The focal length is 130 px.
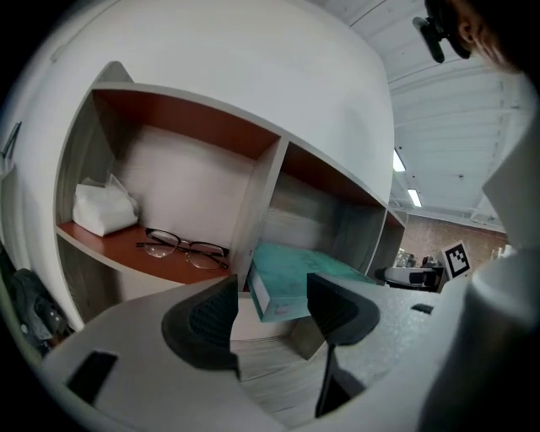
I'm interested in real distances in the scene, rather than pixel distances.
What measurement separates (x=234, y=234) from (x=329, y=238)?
0.283m

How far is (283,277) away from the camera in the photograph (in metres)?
0.154

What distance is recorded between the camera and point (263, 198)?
0.459 ft

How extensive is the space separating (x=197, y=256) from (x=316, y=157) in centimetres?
23.4

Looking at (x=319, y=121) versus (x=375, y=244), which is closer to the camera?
(x=375, y=244)

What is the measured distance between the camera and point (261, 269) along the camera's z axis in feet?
0.511

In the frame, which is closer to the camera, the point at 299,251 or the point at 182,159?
the point at 182,159

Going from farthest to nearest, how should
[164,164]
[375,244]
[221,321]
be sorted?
[375,244] → [164,164] → [221,321]

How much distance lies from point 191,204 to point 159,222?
0.078 metres

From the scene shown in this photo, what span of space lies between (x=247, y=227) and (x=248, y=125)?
127 millimetres

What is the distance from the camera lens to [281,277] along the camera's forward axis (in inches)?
6.01

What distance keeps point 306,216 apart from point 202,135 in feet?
0.949

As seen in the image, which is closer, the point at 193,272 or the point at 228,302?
the point at 228,302

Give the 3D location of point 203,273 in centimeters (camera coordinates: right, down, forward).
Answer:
(-9.3, 8.1, 15.2)

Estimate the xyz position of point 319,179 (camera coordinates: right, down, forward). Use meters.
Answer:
(0.097, -0.073, 0.249)

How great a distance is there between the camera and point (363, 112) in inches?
14.15

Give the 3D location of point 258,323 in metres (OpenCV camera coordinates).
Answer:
(-0.043, 0.346, 0.329)

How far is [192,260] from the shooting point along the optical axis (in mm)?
167

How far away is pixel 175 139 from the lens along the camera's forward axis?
19.1 cm

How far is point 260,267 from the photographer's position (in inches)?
6.36

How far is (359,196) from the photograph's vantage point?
25.3cm

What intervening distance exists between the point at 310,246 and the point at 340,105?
18.52 inches

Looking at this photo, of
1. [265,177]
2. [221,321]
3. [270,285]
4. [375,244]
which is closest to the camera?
[221,321]
